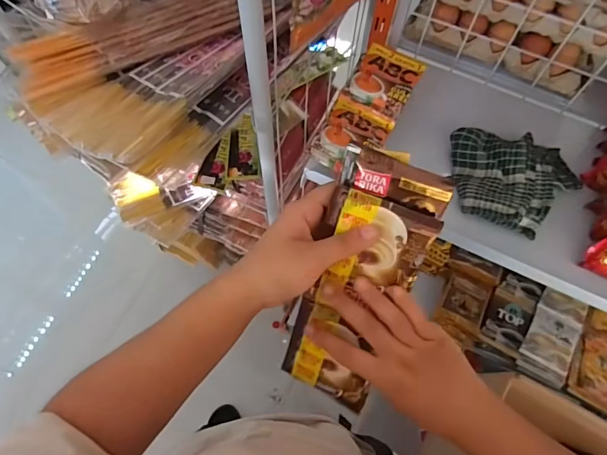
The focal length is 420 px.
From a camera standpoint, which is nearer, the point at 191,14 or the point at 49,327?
the point at 191,14

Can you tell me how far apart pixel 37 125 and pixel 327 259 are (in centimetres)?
36.5

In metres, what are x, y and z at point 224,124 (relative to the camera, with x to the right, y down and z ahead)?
(-0.089, -0.116, 0.477)

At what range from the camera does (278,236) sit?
0.331 meters

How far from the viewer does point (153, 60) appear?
1.663 ft

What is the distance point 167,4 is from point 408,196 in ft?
1.326

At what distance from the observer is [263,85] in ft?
1.514

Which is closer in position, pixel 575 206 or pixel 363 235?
pixel 363 235

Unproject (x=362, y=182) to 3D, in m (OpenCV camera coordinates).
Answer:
(0.046, -0.036, 0.332)

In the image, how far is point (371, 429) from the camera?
0.915 m

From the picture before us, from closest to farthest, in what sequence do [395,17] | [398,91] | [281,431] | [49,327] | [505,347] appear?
[281,431] → [398,91] → [395,17] → [505,347] → [49,327]

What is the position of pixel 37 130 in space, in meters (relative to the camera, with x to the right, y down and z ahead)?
(-0.294, -0.107, 0.468)

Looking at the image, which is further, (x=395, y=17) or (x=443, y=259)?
(x=443, y=259)

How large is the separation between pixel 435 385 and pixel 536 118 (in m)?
0.640

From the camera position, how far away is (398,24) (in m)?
0.680

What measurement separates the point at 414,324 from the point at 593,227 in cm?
37.2

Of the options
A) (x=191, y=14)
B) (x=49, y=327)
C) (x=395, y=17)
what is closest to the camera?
(x=191, y=14)

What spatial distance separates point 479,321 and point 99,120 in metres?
0.754

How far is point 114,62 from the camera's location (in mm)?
477

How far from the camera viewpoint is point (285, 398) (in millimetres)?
1277

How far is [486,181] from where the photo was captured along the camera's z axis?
1.869 ft

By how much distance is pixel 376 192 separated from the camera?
1.088 feet

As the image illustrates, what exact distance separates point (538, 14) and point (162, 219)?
75.5cm
